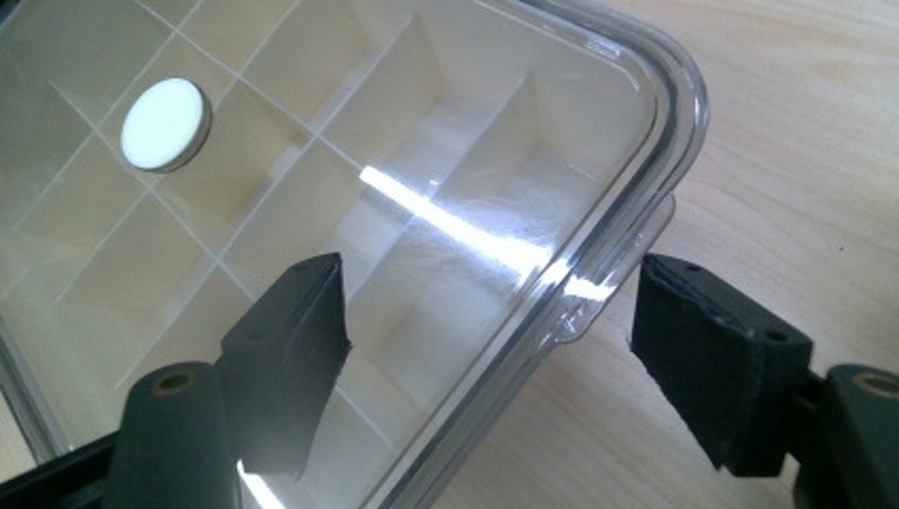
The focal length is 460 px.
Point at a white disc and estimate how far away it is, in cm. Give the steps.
Location: (162, 124)
Endpoints: (144, 170), (189, 80)
Size in pixels = sqrt((189 - 144)^2 + (170 - 80)^2) = 101 px
Real size ≈ 3.5 cm
Distance from the camera = focal length * real size / size in pixels = 460 * 3.5 / 101 = 15.9 cm
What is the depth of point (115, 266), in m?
0.207
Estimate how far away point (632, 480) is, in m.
0.163
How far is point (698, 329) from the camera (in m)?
0.075
